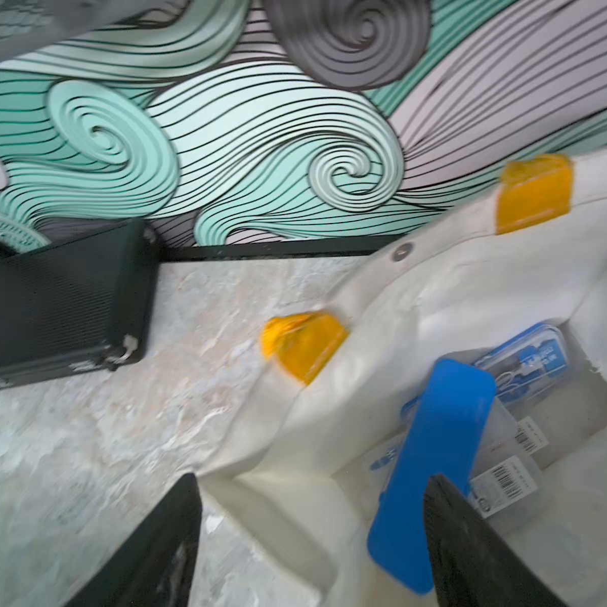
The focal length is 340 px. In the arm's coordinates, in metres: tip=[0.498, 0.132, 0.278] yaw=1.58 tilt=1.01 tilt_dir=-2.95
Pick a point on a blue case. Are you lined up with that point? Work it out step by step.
Blue case: at (439, 449)
Going straight down, the gripper lands at: (375, 505)
Gap right in the picture ≈ 0.052 m
Gap up in the picture ≈ 0.035 m
Picture right, in the arm's axes = (cos(yaw), sin(yaw)) = (cos(1.58), sin(1.58)) = (-0.009, 1.000)
Picture up, in the arm's axes = (-sin(yaw), cos(yaw)) = (-1.000, -0.009)
Move = gap right × picture right + gap up × picture up = 0.052 × (-0.009, 1.000) + 0.035 × (-1.000, -0.009) = (-0.035, 0.052) m
Goal = tip + move = (0.498, 0.132) + (-0.035, 0.052) = (0.463, 0.184) m
Length of the move = √((-0.035)² + 0.052²) = 0.063 m
Lined up (within 0.02 m)? 0.063 ≥ 0.02, so no
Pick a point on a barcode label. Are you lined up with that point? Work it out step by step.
Barcode label: at (504, 483)
Going straight down, the gripper lands at: (375, 505)
Gap right in the picture ≈ 0.094 m
Gap up in the picture ≈ 0.014 m
Picture right, in the arm's axes = (cos(yaw), sin(yaw)) = (cos(1.58), sin(1.58)) = (-0.009, 1.000)
Picture up, in the arm's axes = (-sin(yaw), cos(yaw)) = (-1.000, -0.009)
Move = gap right × picture right + gap up × picture up = 0.094 × (-0.009, 1.000) + 0.014 × (-1.000, -0.009) = (-0.015, 0.094) m
Goal = tip + move = (0.498, 0.132) + (-0.015, 0.094) = (0.483, 0.226) m
Length of the move = √((-0.015)² + 0.094²) = 0.095 m
Lined up (within 0.02 m)? 0.095 ≥ 0.02, so no
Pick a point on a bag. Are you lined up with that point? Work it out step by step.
Bag: at (595, 247)
Going straight down, the gripper lands at: (375, 505)
Gap right in the picture ≈ 0.157 m
Gap up in the picture ≈ 0.131 m
Picture right, in the arm's axes = (cos(yaw), sin(yaw)) = (cos(1.58), sin(1.58)) = (-0.009, 1.000)
Picture up, in the arm's axes = (-sin(yaw), cos(yaw)) = (-1.000, -0.009)
Move = gap right × picture right + gap up × picture up = 0.157 × (-0.009, 1.000) + 0.131 × (-1.000, -0.009) = (-0.132, 0.156) m
Goal = tip + move = (0.498, 0.132) + (-0.132, 0.156) = (0.366, 0.288) m
Length of the move = √((-0.132)² + 0.156²) = 0.204 m
Lined up (within 0.02 m)? 0.204 ≥ 0.02, so no
